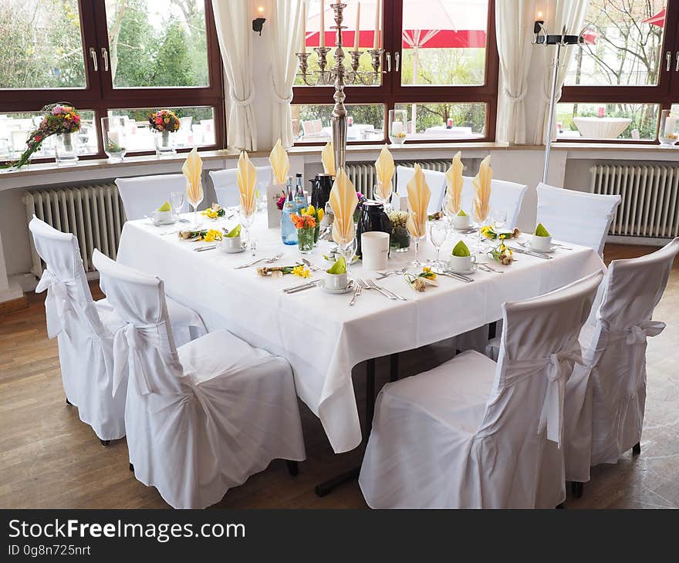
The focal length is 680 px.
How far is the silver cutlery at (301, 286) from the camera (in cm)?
235.7
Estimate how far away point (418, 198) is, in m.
2.61
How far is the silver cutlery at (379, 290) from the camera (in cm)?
231.4
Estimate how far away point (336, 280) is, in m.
2.28
